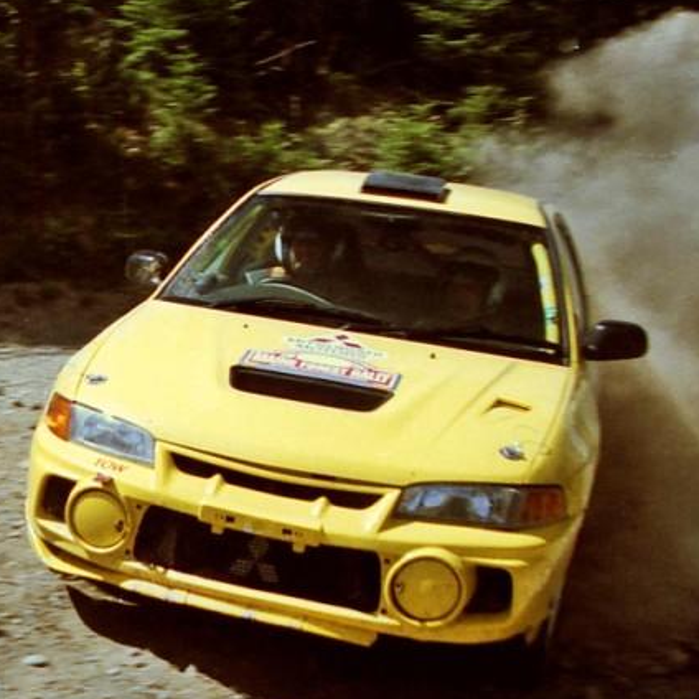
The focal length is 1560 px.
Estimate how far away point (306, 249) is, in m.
6.645
